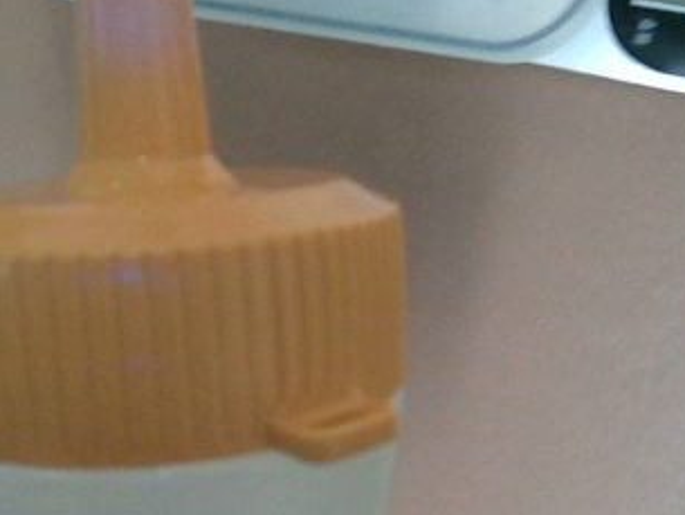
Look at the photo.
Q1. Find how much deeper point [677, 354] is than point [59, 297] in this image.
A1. My estimate is 19.8 centimeters.

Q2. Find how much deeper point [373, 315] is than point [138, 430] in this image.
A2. My estimate is 19.5 centimeters.

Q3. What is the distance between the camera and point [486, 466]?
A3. About 32.6 centimeters from the camera.

